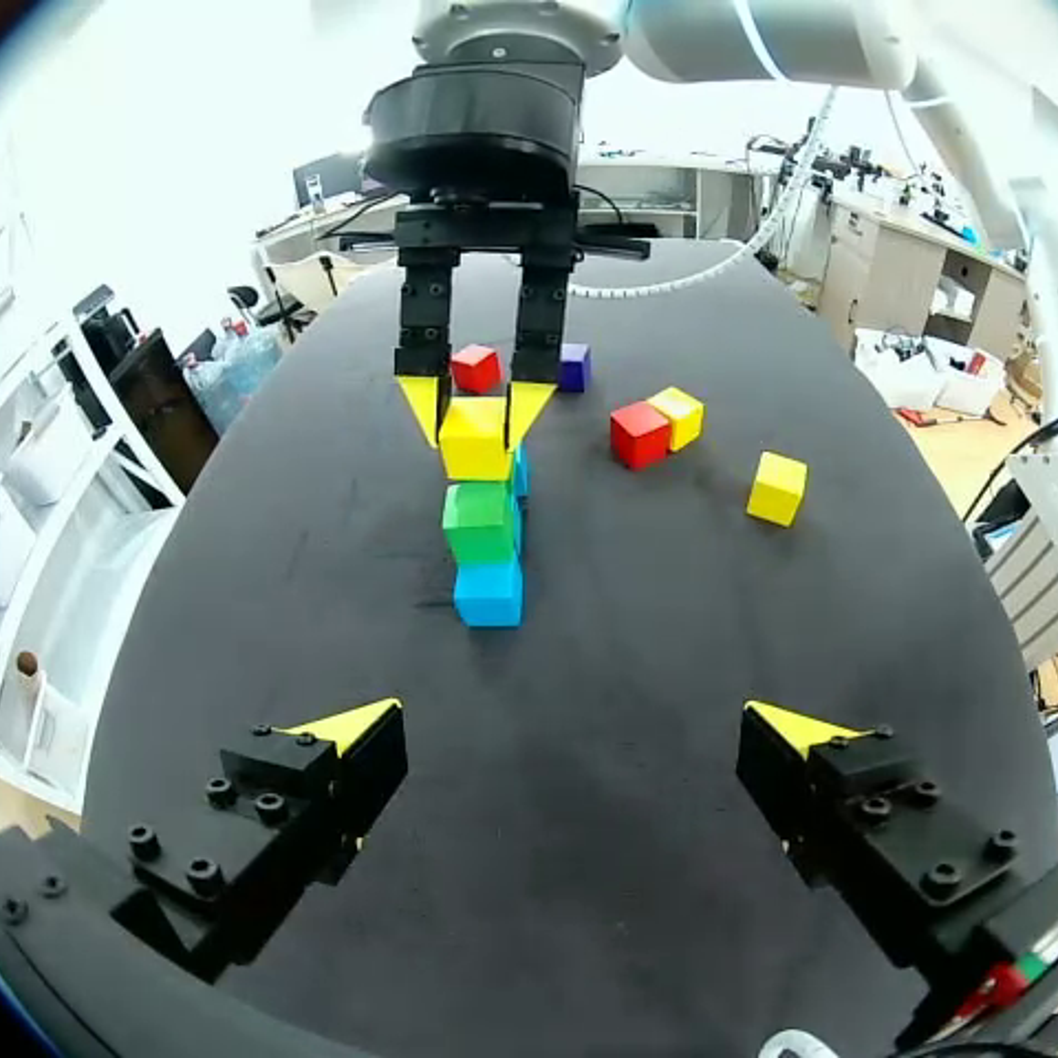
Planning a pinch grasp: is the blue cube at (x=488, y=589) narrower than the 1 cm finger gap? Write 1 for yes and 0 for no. 0
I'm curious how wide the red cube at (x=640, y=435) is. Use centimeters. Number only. 3.9
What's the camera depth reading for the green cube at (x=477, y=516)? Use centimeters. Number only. 22.0
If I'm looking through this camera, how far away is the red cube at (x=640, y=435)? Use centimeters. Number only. 29.6
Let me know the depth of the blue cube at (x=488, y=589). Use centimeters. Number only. 22.9
